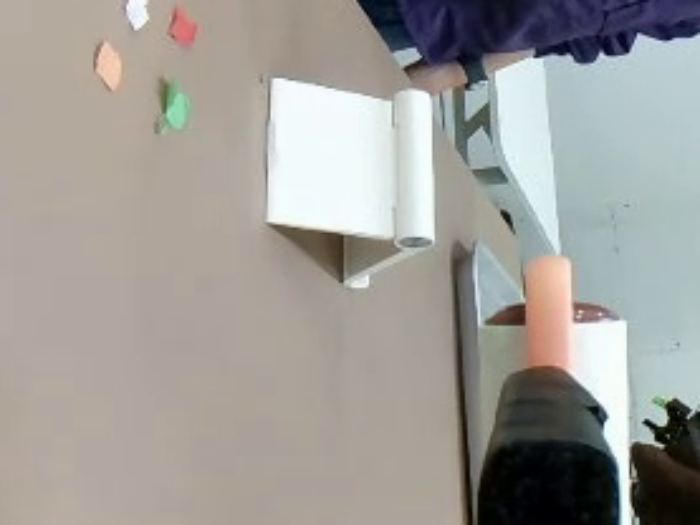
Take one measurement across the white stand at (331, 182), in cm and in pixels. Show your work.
Physical size: about 10.7 cm
Endpoints: (269, 181), (434, 186)
Size in pixels = sqrt((434 - 269)^2 + (186 - 181)^2) = 165 px
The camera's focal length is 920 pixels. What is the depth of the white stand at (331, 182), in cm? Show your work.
Depth = focal length * physical size / size in pixels = 920 * 10.7 / 165 = 59.7 cm
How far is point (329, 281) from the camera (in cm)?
65.1
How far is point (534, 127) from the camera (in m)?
1.839
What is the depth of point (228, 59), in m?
0.517
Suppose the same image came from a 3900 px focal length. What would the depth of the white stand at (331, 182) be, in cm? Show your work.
Depth = focal length * physical size / size in pixels = 3900 * 10.7 / 165 = 252.9 cm
